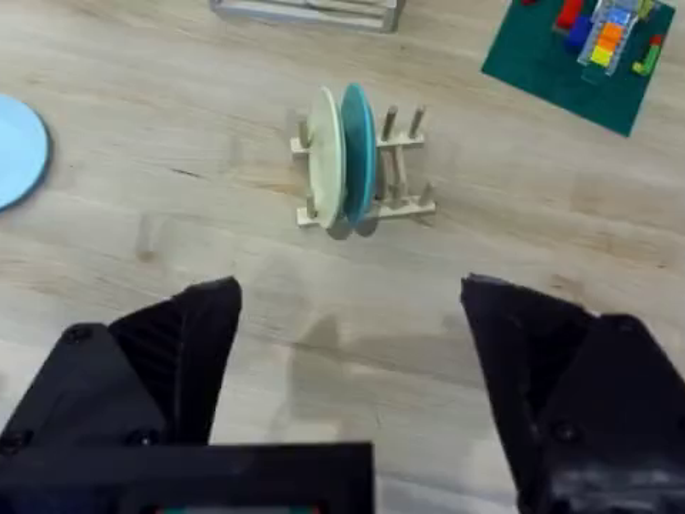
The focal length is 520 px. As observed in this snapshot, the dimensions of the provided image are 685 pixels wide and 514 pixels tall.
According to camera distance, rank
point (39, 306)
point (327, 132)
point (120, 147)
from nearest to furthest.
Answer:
point (327, 132)
point (39, 306)
point (120, 147)

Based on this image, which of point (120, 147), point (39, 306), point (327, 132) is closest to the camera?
point (327, 132)

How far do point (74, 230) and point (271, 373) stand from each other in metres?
0.220

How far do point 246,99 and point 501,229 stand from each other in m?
0.274

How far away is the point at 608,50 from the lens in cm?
45.2

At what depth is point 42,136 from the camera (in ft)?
1.575

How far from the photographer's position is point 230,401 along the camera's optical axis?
45.0cm

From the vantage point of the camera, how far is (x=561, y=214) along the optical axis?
0.496 metres

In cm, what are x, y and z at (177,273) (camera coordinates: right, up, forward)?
(-14.8, -1.5, 47.0)

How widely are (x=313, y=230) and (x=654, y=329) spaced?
32.7cm

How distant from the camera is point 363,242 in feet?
1.582

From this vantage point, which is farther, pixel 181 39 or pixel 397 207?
pixel 181 39

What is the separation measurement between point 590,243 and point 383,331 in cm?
21.5

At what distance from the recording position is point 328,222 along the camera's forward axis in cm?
42.2

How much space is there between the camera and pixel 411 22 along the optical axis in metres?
0.528

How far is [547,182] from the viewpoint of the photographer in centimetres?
50.1

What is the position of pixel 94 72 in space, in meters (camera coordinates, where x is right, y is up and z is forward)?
(-0.239, 0.179, 0.503)

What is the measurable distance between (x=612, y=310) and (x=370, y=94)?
307mm

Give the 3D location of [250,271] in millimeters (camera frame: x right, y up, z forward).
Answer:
(-83, -13, 473)

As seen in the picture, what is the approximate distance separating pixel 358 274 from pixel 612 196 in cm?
25.9

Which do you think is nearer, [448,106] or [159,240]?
[159,240]

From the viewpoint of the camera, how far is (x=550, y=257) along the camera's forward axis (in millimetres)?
487
